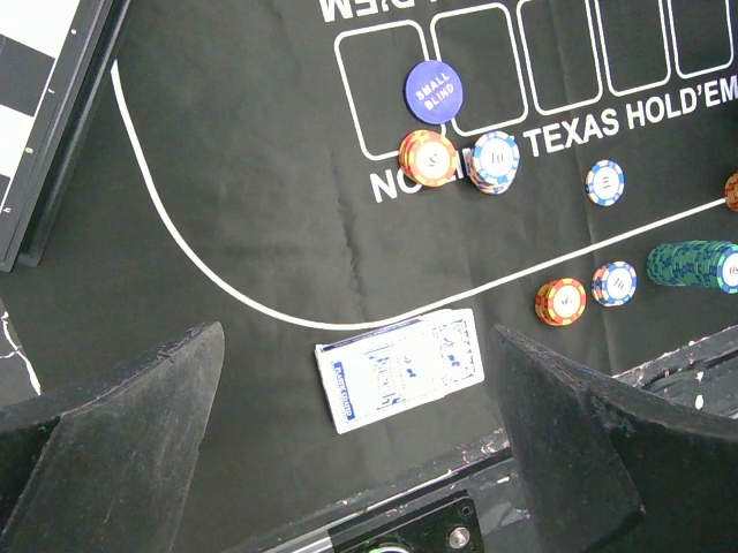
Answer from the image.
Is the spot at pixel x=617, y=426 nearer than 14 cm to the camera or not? yes
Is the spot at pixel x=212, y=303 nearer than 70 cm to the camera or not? yes
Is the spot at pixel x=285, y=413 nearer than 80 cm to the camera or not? yes
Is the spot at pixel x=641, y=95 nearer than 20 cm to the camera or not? no
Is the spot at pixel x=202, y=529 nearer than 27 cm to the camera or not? no
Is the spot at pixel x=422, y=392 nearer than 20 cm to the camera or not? no
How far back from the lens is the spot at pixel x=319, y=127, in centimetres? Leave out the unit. 33.1
